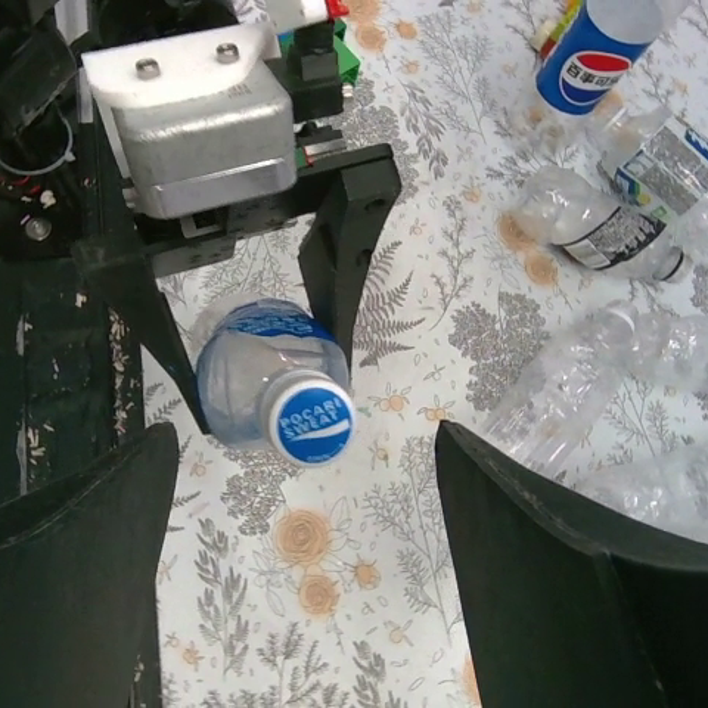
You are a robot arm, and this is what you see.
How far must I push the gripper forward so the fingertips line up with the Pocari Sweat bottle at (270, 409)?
around 27 mm
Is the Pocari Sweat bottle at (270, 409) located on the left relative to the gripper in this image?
yes
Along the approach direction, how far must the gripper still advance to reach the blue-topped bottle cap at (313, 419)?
around 24 mm
